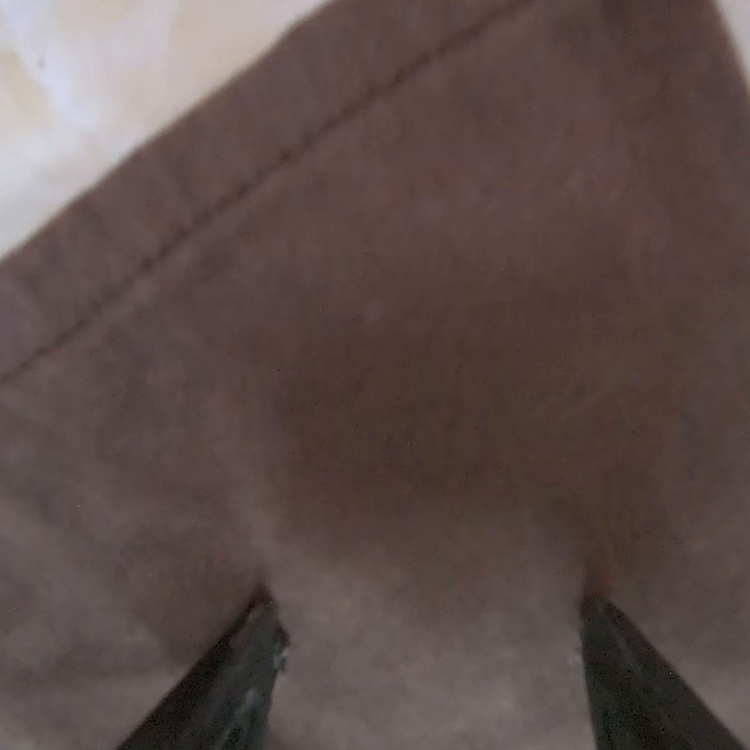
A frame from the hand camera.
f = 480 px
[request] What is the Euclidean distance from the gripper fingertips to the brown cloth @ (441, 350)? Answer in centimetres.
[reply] 5.3
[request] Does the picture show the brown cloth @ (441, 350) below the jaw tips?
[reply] no
